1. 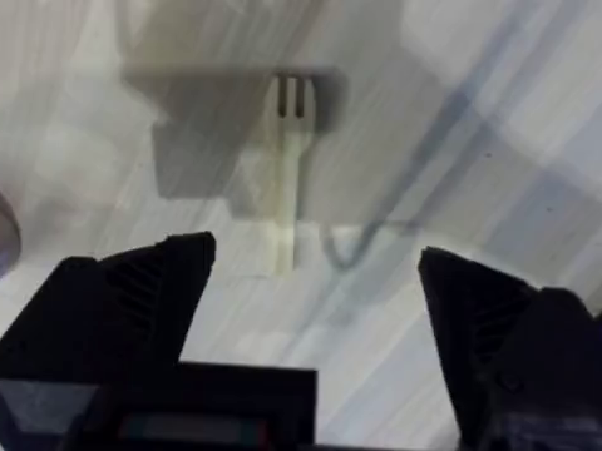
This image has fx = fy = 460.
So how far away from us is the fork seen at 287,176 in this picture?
24.3 cm, roughly.
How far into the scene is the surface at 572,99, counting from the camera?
It's roughly 23.4 cm from the lens.
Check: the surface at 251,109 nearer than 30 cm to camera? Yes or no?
yes
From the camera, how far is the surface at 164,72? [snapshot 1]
It's about 21.8 cm away.
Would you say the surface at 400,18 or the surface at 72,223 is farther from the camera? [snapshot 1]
The more distant is the surface at 72,223.
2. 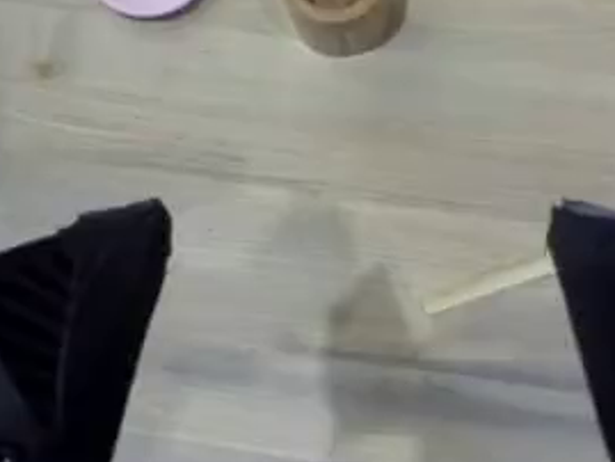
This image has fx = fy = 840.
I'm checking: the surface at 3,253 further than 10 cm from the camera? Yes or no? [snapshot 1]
yes
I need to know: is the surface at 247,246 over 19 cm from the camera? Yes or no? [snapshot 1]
yes
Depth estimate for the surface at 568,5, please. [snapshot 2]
It's roughly 47.4 cm from the lens.
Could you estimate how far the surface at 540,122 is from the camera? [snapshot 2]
46.9 cm or so.
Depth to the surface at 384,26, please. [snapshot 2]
Close to 46.4 cm.
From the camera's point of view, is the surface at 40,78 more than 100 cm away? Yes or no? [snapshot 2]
no
